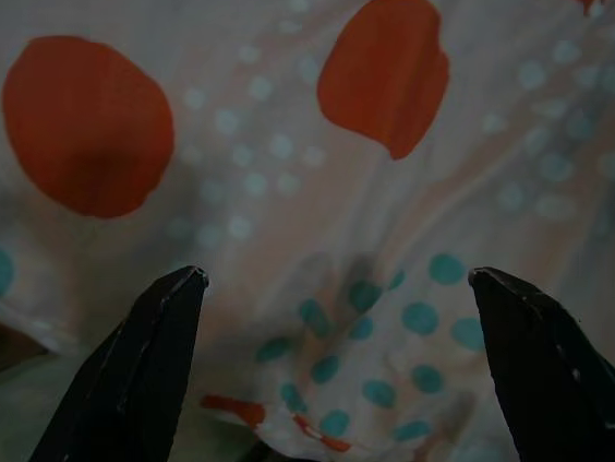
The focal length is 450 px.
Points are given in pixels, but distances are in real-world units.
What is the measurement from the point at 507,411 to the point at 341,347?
0.089 m

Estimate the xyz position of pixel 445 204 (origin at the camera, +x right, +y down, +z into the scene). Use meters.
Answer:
(0.055, -0.010, 0.177)

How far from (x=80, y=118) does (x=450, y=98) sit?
0.450 ft

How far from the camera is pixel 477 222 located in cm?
18.0

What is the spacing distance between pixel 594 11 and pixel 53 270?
252 millimetres

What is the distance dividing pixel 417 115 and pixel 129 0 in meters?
0.111

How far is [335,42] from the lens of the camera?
0.548 ft

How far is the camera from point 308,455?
0.181m

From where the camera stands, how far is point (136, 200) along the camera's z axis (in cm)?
14.7

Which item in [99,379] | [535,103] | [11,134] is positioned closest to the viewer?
[99,379]

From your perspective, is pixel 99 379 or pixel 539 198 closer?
pixel 99 379

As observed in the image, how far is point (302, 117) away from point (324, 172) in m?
0.021

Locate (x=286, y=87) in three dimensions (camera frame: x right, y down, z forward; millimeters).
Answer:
(-8, -52, 162)

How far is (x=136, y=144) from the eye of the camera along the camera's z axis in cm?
14.6

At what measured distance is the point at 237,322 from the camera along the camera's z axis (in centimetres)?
16.2

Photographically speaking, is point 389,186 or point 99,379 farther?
point 389,186

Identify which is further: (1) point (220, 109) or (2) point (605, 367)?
(1) point (220, 109)

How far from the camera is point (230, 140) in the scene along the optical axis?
6.17 inches

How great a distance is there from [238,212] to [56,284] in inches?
2.56

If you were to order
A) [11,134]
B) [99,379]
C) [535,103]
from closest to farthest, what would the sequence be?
[99,379] → [11,134] → [535,103]

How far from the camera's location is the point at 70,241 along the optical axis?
0.474 ft

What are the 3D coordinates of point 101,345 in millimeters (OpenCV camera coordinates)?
(-36, 20, 77)

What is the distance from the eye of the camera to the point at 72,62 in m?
0.144
